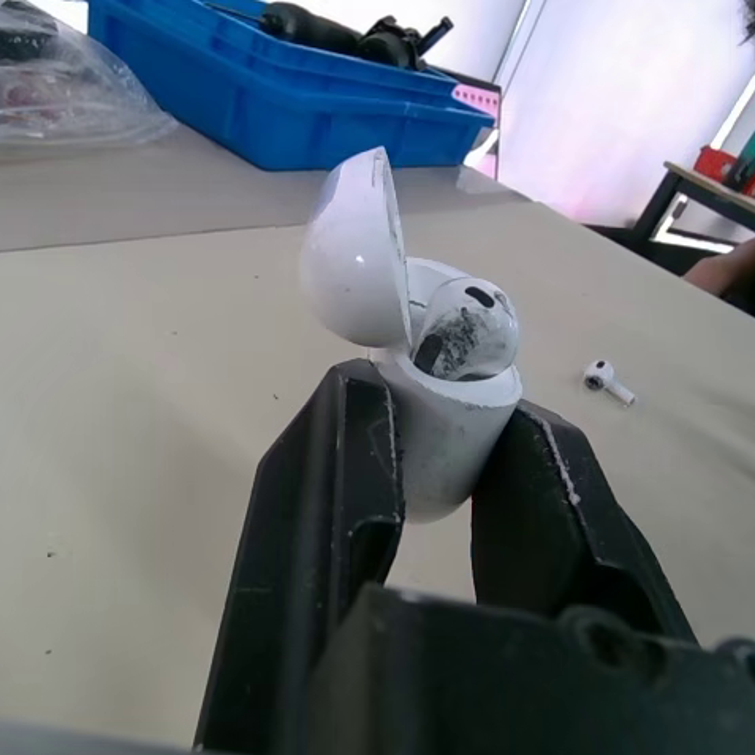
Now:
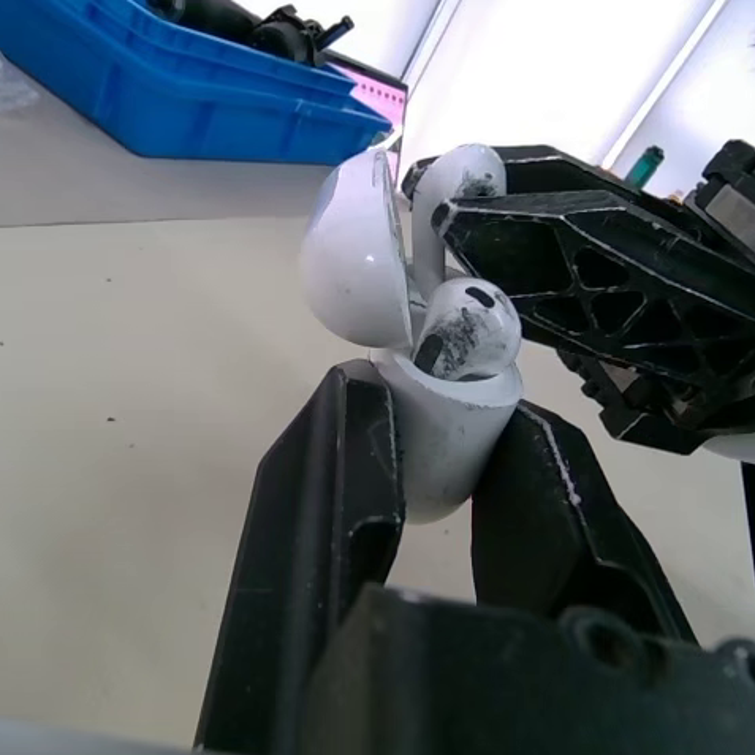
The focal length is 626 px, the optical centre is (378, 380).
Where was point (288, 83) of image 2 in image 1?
[394, 88]
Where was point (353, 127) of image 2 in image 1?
[458, 125]
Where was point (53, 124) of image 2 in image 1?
[188, 148]
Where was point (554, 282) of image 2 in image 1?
moved
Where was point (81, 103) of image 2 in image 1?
[210, 128]
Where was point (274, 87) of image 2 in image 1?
[382, 93]
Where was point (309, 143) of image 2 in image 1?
[416, 145]
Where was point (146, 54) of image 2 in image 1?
[268, 73]
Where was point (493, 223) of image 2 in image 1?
moved
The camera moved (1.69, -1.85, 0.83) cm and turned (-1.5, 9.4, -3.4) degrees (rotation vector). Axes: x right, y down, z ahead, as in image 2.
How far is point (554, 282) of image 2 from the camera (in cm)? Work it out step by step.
In image 1: it moved, so can't triangulate
Depth ≈ 9.9 cm
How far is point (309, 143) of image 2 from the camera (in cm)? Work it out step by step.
In image 1: (416, 145)
Lens distortion: small
Without the rotation = (416, 145) rotated by (1.5, -9.4, 3.4) degrees = (328, 125)
Parallax in x = 328 - 309 = 19 px
Pixels from centre = 328 - 378 = -50 px
Depth = (focal length × move right - pixels from centre × move ahead) / parallax = (626 × 1.69 - (-50) × 0.83) / 19 = (1057.94 - (-41.5)) / 19 = 1099.44 / 19 = 57.9 cm
